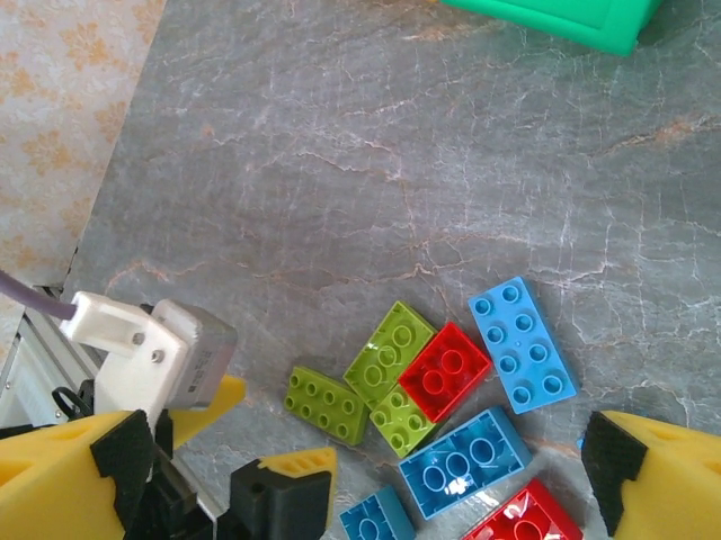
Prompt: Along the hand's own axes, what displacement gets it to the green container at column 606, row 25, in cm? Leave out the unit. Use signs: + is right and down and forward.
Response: [11.3, -8.5, 16.5]

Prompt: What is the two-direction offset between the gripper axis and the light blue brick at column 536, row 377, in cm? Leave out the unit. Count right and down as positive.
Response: [8.5, 7.2]

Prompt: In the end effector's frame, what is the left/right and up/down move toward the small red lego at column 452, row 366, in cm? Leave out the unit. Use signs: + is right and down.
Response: [4.7, 8.3]

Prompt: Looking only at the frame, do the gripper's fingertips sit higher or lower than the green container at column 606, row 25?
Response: lower

